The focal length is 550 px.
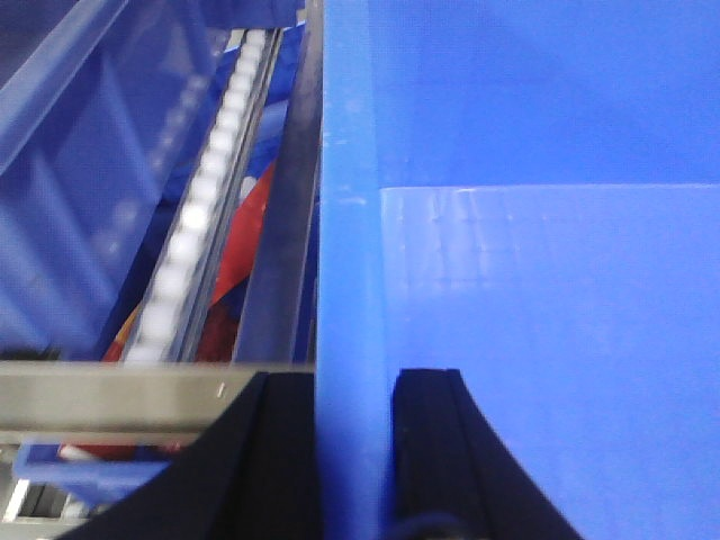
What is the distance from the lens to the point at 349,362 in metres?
0.108

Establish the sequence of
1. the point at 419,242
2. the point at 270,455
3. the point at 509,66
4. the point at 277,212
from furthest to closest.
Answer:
1. the point at 277,212
2. the point at 419,242
3. the point at 509,66
4. the point at 270,455

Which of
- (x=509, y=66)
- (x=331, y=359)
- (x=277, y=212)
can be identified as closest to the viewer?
(x=331, y=359)

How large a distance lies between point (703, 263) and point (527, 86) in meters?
0.146

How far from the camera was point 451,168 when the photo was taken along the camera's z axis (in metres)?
0.322

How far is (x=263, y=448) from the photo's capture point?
88mm

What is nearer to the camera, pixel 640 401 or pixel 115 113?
pixel 640 401

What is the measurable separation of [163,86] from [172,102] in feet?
0.075

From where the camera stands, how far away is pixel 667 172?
32.3 centimetres

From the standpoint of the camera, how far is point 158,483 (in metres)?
0.075

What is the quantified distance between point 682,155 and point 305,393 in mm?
296

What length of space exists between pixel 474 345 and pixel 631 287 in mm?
93

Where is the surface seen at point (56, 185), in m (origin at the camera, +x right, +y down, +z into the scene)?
(-0.164, -0.035, 0.317)

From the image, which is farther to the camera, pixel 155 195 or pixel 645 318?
pixel 155 195

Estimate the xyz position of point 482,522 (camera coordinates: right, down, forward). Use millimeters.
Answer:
(17, 34, 69)

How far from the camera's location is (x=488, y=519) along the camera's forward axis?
0.227 ft

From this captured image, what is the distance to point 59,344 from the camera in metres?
0.358

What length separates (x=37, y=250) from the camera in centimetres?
30.7

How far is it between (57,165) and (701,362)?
1.186 feet

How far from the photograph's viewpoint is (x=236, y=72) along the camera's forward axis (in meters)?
0.630

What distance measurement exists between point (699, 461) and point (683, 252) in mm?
112

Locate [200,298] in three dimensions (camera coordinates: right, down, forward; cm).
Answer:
(-11.0, 4.0, 42.0)

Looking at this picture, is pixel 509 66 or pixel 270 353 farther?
pixel 270 353
